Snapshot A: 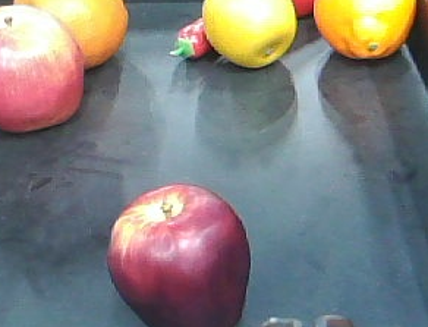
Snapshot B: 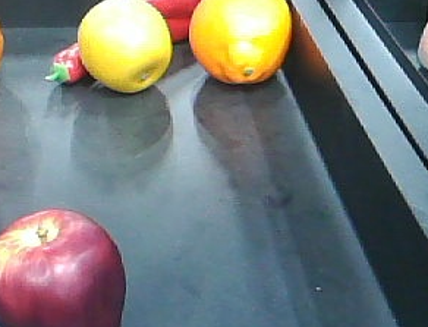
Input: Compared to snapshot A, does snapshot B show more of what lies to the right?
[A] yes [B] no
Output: A
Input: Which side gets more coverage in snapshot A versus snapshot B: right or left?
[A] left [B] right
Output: A
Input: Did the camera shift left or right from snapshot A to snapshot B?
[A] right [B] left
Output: A
